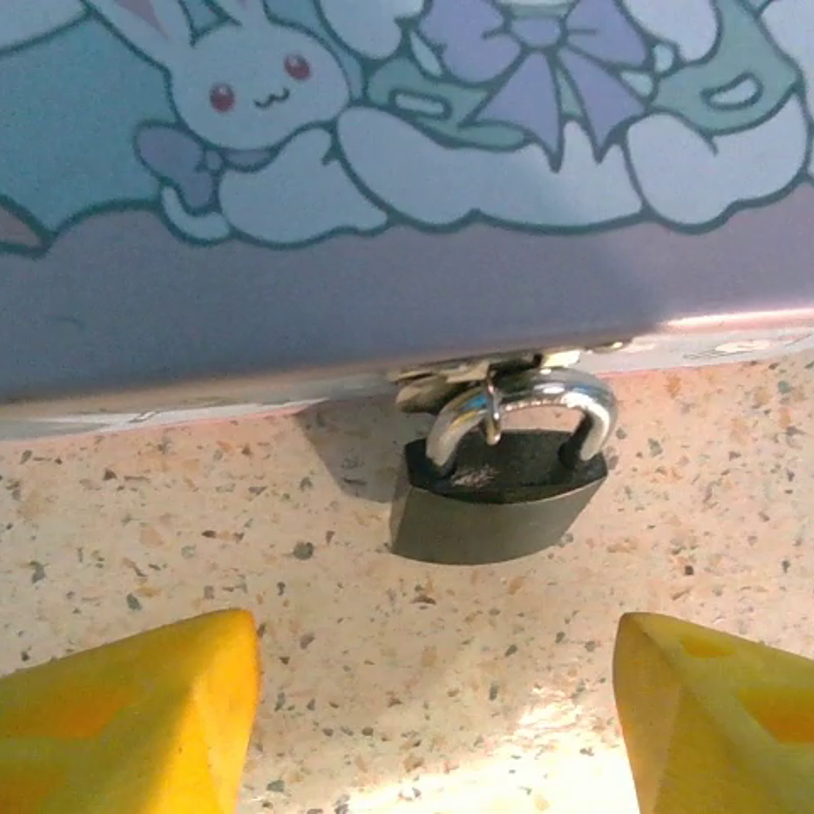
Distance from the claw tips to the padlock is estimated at 23 mm.
